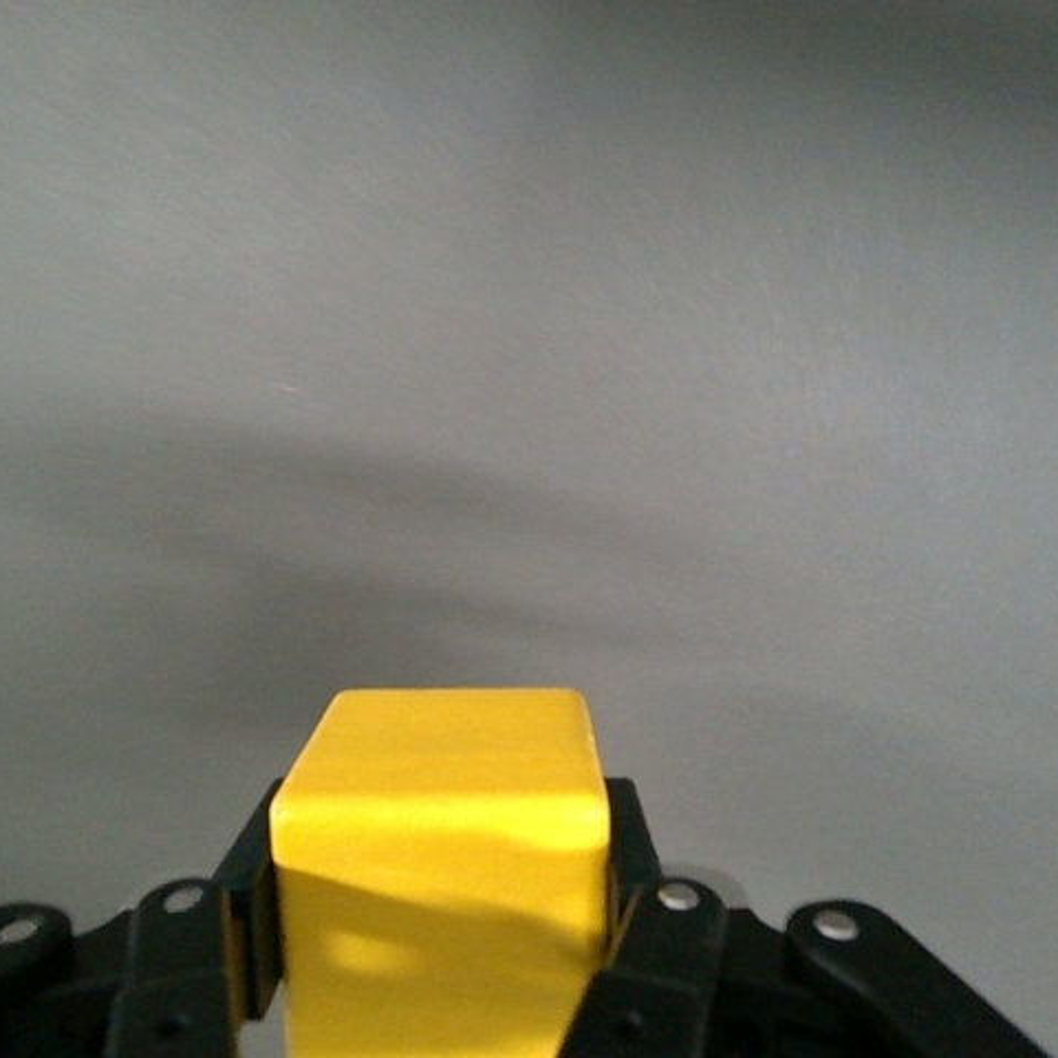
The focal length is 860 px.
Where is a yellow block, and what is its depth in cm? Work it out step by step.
Pixel: (437, 816)
Opposite edges: (276, 873), (605, 873)
Size in pixels = 605 - 276 = 329 px
Physical size ≈ 4.8 cm
Distance = focal length × physical size / size in pixels = 860 × 4.8 / 329 = 12.5 cm
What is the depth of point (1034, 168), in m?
0.258
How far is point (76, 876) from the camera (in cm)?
33.0
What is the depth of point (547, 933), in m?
0.125
